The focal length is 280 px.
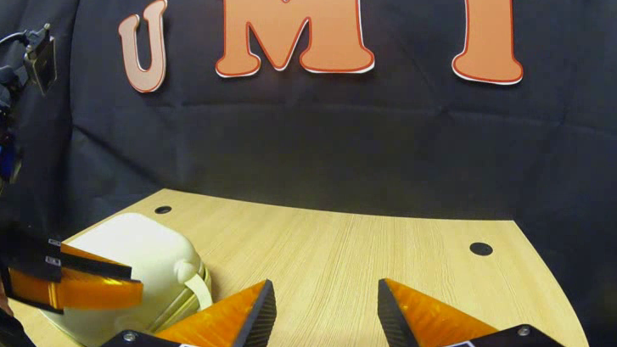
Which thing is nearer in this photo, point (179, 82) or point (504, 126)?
point (504, 126)

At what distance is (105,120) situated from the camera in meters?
0.758

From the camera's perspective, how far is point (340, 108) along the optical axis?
55.0cm

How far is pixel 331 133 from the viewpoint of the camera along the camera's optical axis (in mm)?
583

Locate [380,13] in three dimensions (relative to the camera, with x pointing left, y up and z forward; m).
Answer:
(-0.131, 0.343, 0.433)

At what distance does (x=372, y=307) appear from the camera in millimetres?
390

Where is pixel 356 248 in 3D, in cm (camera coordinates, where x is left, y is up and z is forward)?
(-10.1, -17.5, 55.7)

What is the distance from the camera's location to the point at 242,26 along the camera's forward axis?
1.680ft

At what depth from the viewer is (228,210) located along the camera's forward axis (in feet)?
2.385

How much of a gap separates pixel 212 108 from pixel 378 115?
1.263 ft

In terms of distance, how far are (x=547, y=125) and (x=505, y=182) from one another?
7.21 inches

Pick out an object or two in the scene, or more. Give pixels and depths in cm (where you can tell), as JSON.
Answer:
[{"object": "black cloth wall", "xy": [369, 142], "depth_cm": 57.2}, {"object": "suitcase", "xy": [141, 262]}]

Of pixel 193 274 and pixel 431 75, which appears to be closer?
pixel 193 274

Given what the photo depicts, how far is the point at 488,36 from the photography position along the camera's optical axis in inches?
15.26

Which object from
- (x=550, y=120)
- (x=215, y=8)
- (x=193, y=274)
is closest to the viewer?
(x=193, y=274)

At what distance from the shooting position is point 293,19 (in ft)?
1.572

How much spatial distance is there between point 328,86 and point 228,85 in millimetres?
231

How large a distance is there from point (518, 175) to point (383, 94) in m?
0.368
